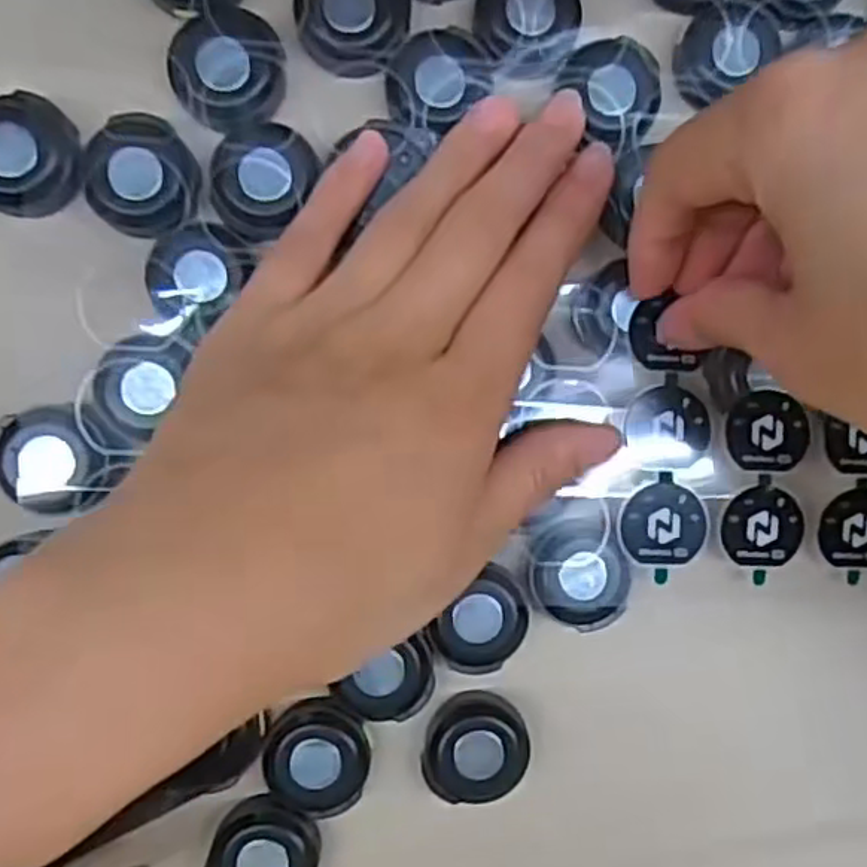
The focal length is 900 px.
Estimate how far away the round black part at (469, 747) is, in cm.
25.7
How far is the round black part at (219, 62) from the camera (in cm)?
24.3
